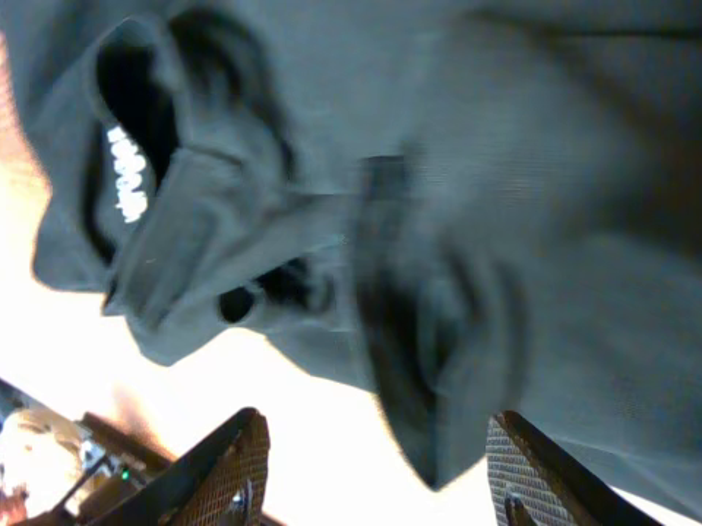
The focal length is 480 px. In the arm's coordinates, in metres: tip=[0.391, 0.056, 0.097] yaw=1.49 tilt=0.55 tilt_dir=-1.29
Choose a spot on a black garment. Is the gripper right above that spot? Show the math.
Black garment: pixel (576, 238)
Spot straight below the gripper: (480, 277)
Offset right in the image: about 0.022 m
Offset up in the image: about 0.019 m
Image right, in the arm's axes = (cos(yaw), sin(yaw)) = (cos(1.49), sin(1.49)) = (0.081, 0.997)
Image up, in the arm's axes = (-sin(yaw), cos(yaw)) = (-0.997, 0.081)
Move = offset right * image right + offset up * image up = 0.022 * (0.081, 0.997) + 0.019 * (-0.997, 0.081) = (-0.017, 0.023) m
New position = tip + move = (0.391, 0.056) + (-0.017, 0.023) = (0.374, 0.079) m
Length of the move = sqrt((-0.017)^2 + 0.023^2) = 0.029 m
Lined up (within 0.02 m)? 0.029 >= 0.02, so no
